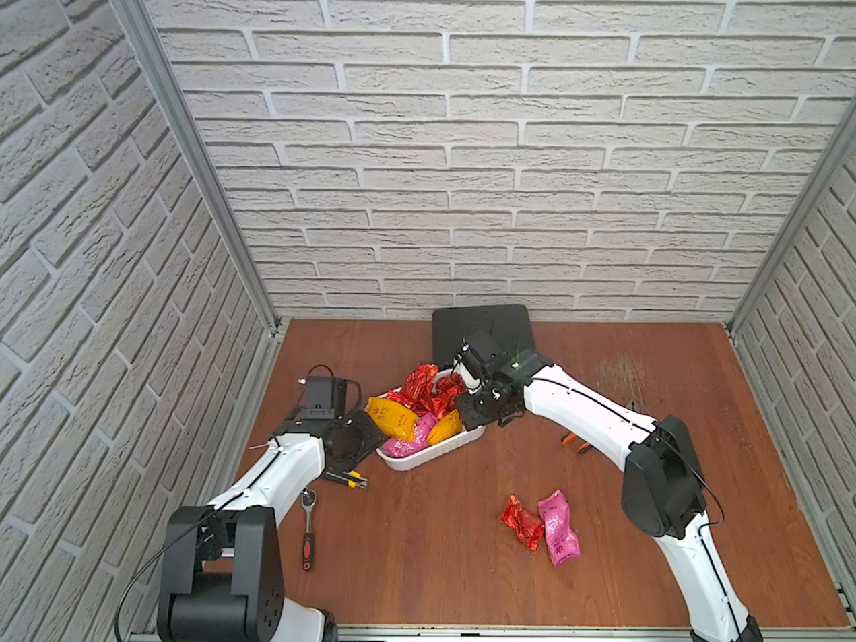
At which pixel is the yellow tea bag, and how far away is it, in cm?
(449, 426), 97.2 cm
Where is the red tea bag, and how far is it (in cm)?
(525, 523), 87.1 cm
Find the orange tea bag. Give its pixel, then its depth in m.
(399, 423), 0.953 m
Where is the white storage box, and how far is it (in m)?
(399, 462), 0.941 m
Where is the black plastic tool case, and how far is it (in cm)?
(510, 326), 120.6 cm
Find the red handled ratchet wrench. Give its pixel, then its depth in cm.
(308, 498), 91.9 cm
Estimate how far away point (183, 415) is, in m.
0.905
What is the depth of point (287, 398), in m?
1.084
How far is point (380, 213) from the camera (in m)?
1.038
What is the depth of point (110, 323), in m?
0.717
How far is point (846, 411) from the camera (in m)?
0.897
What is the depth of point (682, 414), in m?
1.065
